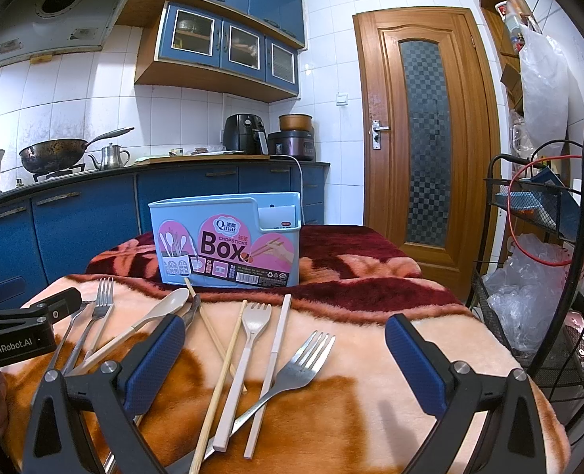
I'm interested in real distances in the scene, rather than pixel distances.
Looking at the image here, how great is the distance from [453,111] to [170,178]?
4.778 ft

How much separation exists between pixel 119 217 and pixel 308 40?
1767mm

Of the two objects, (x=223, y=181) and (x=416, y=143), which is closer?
(x=223, y=181)

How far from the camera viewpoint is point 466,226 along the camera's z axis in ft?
3.689

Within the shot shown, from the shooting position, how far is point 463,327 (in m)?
0.178

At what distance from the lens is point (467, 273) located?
45.57 inches

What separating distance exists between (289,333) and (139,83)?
144.0cm

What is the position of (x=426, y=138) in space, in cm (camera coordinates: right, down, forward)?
(76.1, -56.7, 114.7)

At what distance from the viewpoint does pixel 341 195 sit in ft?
5.271

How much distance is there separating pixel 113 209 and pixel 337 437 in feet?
2.682

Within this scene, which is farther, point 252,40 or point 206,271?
point 252,40

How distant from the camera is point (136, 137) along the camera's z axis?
3.364ft

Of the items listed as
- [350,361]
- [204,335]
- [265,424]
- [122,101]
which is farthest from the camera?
[122,101]

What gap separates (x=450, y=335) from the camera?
171mm

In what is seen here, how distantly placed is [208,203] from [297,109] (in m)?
1.658

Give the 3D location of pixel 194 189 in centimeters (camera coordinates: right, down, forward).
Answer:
(-37.1, -18.4, 86.3)

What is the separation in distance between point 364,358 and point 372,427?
0.207 ft

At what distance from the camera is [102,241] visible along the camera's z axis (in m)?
0.602

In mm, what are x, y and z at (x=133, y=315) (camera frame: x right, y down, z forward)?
(-165, 80, 204)

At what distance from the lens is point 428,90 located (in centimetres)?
105.2

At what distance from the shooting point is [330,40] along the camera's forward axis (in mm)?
1316

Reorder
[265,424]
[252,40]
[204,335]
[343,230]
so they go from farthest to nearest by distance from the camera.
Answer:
1. [252,40]
2. [343,230]
3. [204,335]
4. [265,424]

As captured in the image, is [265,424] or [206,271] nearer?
[265,424]
